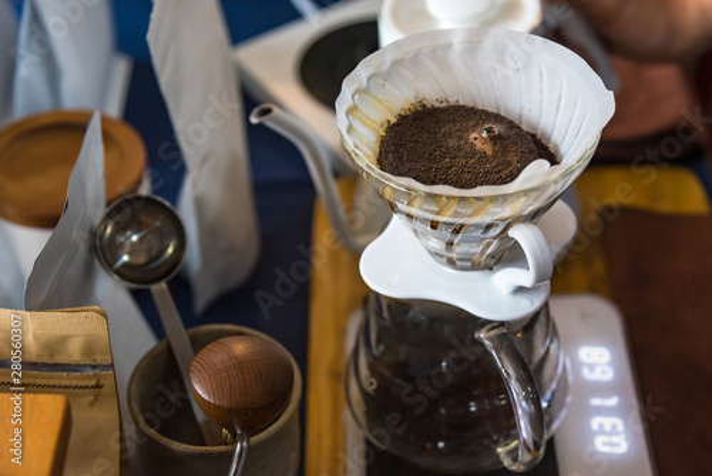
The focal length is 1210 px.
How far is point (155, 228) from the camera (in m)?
0.58
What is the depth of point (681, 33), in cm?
75.9
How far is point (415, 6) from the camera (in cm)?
63.3
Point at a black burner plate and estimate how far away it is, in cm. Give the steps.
Location: (336, 59)
Opposite edges: (308, 90), (373, 20)
Span in the image = √((373 − 308)² + (90 − 20)²) = 96 px
Actual span ≈ 6.5 cm
Distance = focal length × actual span / span in the image = 1210 × 6.5 / 96 = 81.9 cm
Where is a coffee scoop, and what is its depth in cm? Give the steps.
Location: (150, 264)
Opposite edges: (124, 198), (212, 443)
Span in the image = √((212 − 124)² + (443 − 198)²) = 260 px
Actual span ≈ 12.4 cm
Distance = focal length × actual span / span in the image = 1210 × 12.4 / 260 = 57.7 cm
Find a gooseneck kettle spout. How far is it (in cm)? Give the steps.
Location: (313, 167)
Opposite edges: (271, 104), (363, 248)
Span in the image = √((363 − 271)² + (248 − 104)²) = 171 px
Actual span ≈ 8.8 cm
Distance = focal length × actual span / span in the image = 1210 × 8.8 / 171 = 62.3 cm
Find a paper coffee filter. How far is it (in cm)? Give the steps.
Location: (479, 83)
Opposite edges: (342, 91), (613, 103)
Span in the image = √((613 − 342)² + (103 − 91)²) = 271 px
Actual span ≈ 11.4 cm
Distance = focal length × actual span / span in the image = 1210 × 11.4 / 271 = 50.9 cm
